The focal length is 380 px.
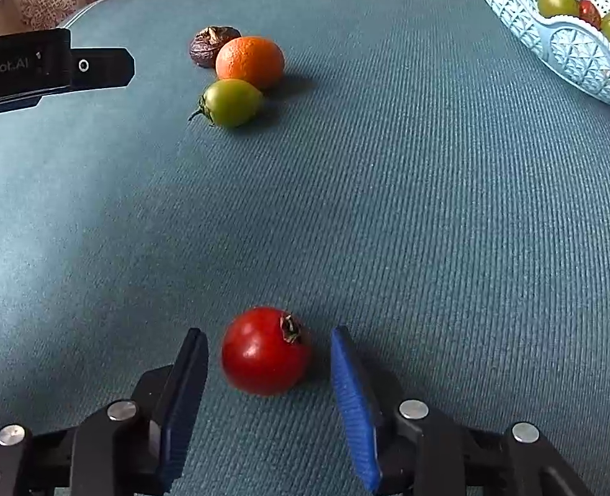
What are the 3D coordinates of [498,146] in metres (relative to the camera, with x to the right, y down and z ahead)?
(0.094, -0.048, 0.162)

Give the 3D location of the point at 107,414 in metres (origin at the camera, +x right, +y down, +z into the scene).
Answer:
(-0.043, 0.037, 0.070)

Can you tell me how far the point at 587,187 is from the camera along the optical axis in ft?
0.46

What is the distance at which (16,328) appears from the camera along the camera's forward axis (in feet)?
0.51

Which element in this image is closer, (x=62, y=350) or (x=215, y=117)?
(x=62, y=350)

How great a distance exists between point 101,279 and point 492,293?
169 millimetres

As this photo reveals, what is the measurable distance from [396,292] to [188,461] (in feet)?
0.31

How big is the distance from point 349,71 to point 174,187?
0.12m

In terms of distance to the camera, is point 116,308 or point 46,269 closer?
point 116,308

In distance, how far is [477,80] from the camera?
0.19m

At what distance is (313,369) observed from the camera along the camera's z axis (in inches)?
4.97

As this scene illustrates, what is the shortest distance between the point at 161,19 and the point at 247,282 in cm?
34.2

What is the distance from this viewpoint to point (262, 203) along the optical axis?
0.17 metres

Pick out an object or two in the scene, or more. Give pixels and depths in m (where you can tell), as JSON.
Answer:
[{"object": "red tomato", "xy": [267, 351], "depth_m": 0.109}, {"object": "light blue lace basket", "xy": [601, 48]}]

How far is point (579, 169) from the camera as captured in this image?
144mm

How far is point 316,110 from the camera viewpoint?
0.20 metres

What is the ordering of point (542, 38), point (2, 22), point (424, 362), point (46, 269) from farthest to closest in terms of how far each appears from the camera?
point (2, 22) → point (46, 269) → point (542, 38) → point (424, 362)

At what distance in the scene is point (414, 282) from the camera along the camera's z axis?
0.446 ft
